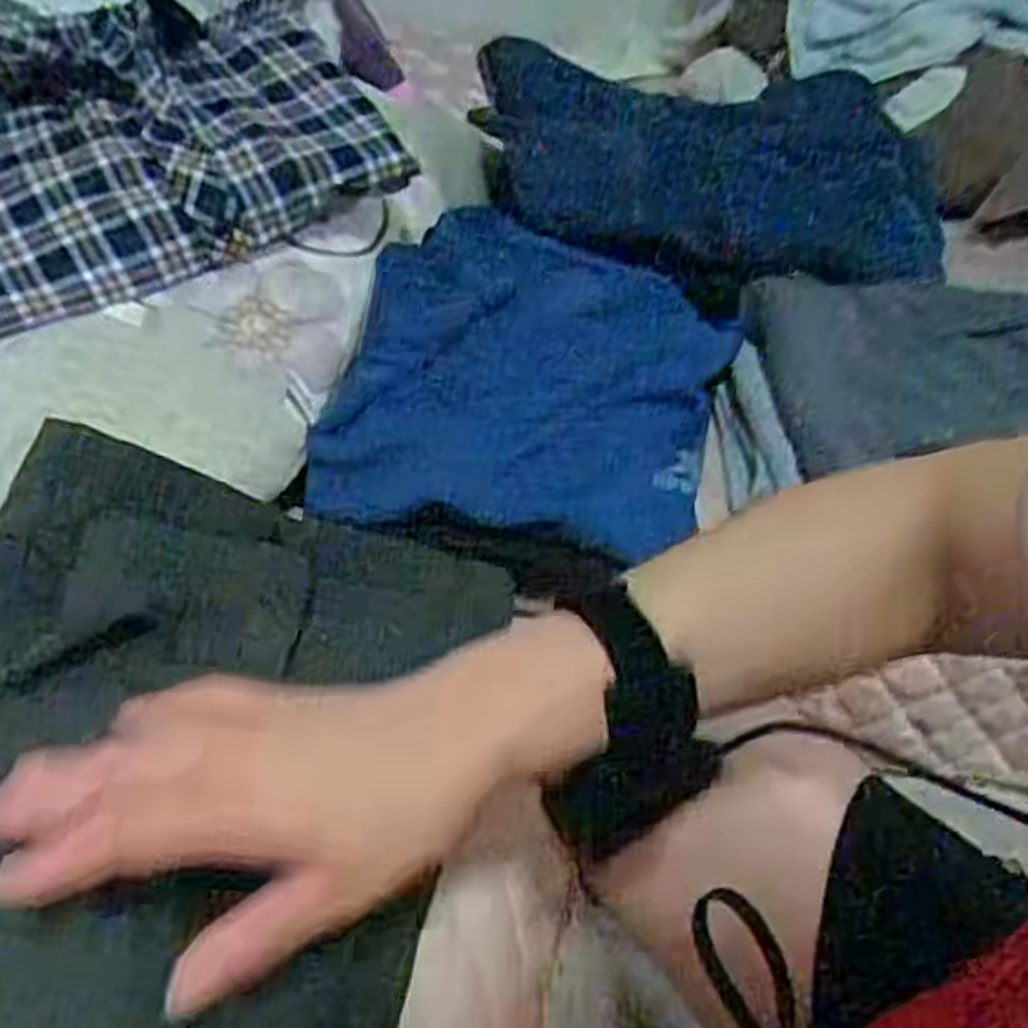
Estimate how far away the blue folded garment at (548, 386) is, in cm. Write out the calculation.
Edges: (309, 436), (696, 528)
Real size ≈ 24.6 cm
Size in the image = √((696 - 309)² + (528 - 436)²) = 398 px
Focal length ≈ 1090 px
Depth = focal length · real size / size in the image = 1090 · 24.6 / 398 = 67.4 cm
